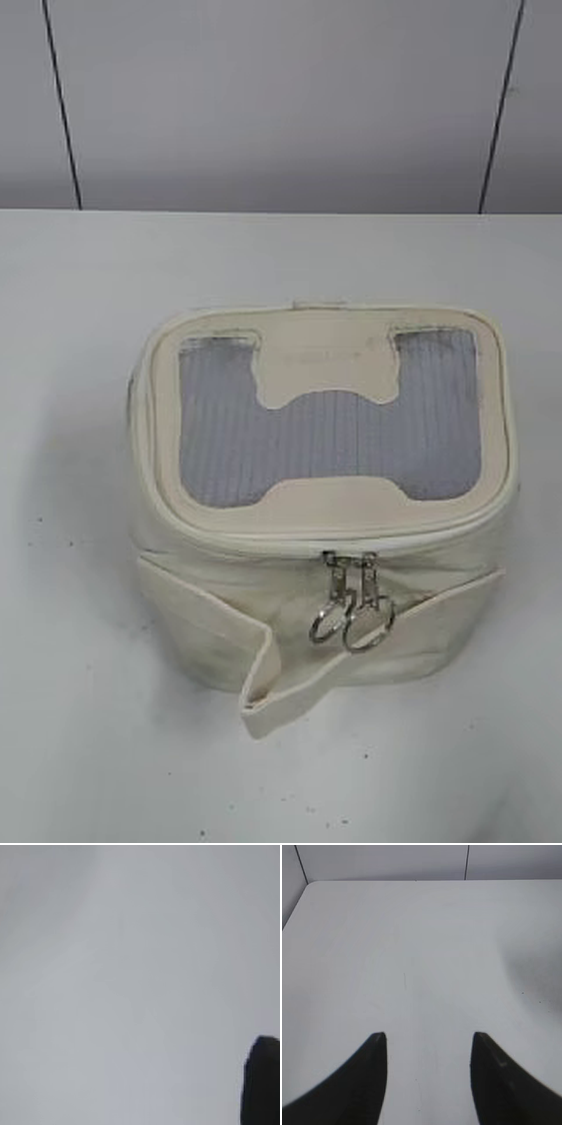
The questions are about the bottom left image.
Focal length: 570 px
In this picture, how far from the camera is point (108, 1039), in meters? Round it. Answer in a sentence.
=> Point (108, 1039) lies at roughly 0.39 meters from the camera.
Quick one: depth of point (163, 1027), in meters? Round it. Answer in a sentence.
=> Relative to the camera, point (163, 1027) sits at a depth of 0.40 meters.
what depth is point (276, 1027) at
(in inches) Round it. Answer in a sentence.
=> Measured from the camera, point (276, 1027) is 16 inches away.
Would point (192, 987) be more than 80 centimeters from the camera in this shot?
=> No.
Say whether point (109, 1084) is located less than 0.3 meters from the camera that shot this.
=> No.
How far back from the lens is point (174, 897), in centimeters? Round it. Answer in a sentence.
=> Point (174, 897) is at a depth of 46 centimeters.
